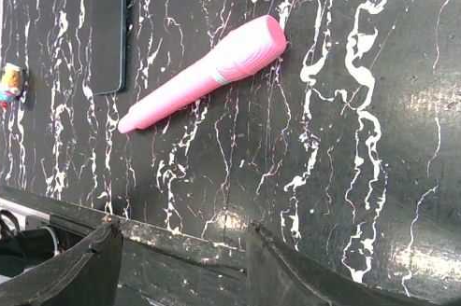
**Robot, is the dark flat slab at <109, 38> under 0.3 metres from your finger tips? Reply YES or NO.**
NO

